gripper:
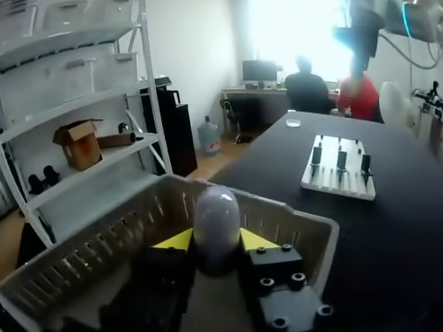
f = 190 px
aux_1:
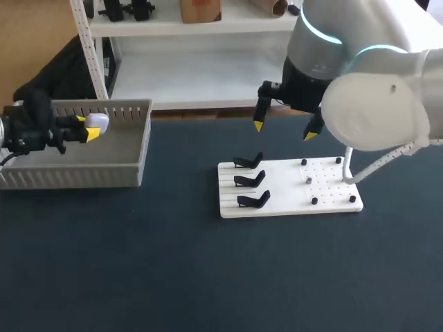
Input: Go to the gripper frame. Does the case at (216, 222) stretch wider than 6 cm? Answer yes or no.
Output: no
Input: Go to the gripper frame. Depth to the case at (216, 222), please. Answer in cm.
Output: 9.1 cm
